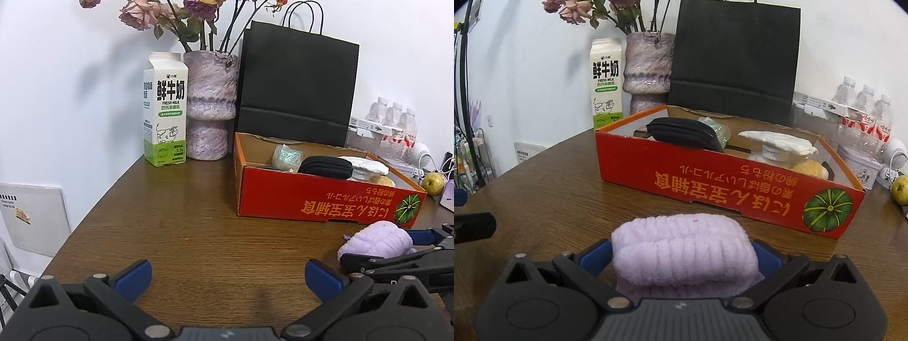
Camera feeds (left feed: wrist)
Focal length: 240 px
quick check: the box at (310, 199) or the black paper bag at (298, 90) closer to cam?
The box is nearer.

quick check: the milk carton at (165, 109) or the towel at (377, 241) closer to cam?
The towel is nearer.

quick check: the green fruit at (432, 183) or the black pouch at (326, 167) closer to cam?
The black pouch is nearer.

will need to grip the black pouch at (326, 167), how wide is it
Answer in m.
roughly 0.026 m

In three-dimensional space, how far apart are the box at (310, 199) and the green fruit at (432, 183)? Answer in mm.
Around 497 mm.

